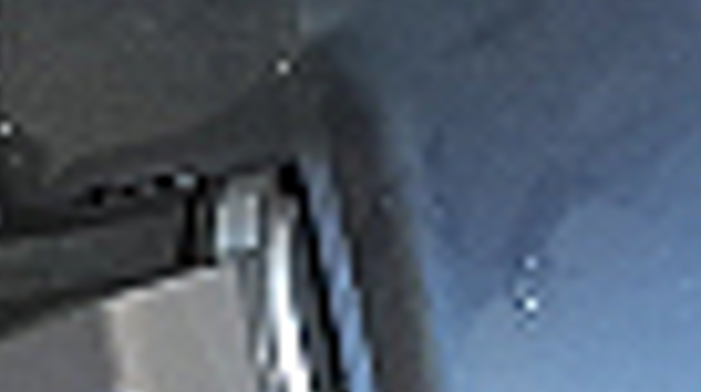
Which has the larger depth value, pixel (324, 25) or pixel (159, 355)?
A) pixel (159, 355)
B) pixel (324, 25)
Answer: B) pixel (324, 25)
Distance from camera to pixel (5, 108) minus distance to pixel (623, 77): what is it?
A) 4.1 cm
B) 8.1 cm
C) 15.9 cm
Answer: B) 8.1 cm
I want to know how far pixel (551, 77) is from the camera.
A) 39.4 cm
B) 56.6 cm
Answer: A) 39.4 cm
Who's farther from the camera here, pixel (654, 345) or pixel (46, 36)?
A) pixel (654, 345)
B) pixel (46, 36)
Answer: B) pixel (46, 36)
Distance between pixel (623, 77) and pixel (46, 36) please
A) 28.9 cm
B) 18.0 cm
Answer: A) 28.9 cm
